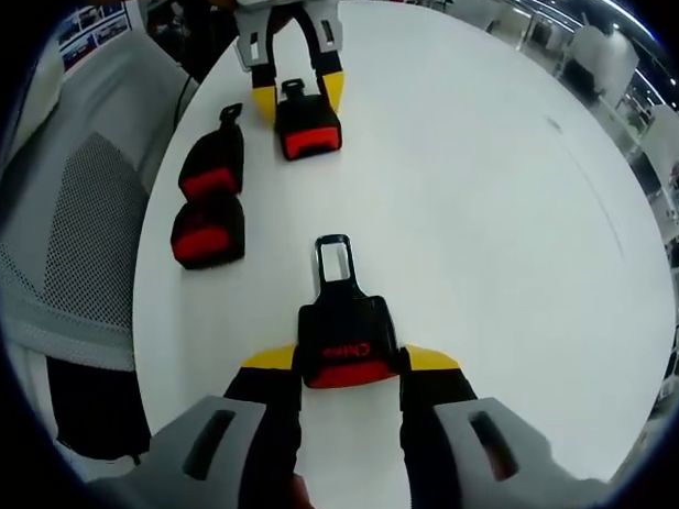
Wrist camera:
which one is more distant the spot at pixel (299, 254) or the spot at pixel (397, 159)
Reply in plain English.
As for the spot at pixel (299, 254) and the spot at pixel (397, 159), the farther away is the spot at pixel (397, 159).
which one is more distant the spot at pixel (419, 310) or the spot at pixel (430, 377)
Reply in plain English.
As for the spot at pixel (419, 310) and the spot at pixel (430, 377), the farther away is the spot at pixel (419, 310).
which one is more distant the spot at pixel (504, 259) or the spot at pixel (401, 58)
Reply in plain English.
As for the spot at pixel (504, 259) and the spot at pixel (401, 58), the farther away is the spot at pixel (401, 58).
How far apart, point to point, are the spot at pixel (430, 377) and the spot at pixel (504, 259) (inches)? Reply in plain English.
The spot at pixel (430, 377) and the spot at pixel (504, 259) sit about 5.3 in from each other.
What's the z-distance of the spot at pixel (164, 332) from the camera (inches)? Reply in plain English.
Relative to the camera, the spot at pixel (164, 332) sits at a depth of 5.2 in.
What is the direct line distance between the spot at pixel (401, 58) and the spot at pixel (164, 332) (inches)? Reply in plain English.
The actual distance between the spot at pixel (401, 58) and the spot at pixel (164, 332) is close to 19.6 in.
